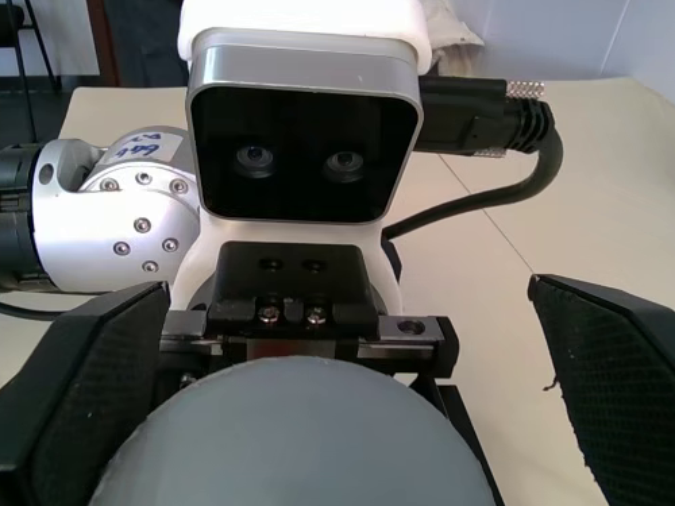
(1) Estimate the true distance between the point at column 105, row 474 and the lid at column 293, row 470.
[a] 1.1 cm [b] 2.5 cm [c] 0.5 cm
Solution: [b]
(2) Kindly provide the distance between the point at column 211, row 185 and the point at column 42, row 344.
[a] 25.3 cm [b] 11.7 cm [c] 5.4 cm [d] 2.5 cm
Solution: [c]
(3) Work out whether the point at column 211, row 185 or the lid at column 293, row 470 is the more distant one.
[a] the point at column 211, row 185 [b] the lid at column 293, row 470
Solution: [a]
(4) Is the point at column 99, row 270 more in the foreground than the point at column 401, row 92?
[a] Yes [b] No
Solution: [b]
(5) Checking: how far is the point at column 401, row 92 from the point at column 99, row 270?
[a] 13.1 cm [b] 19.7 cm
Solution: [a]
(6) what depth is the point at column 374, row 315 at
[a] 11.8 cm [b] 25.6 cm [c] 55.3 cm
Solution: [a]
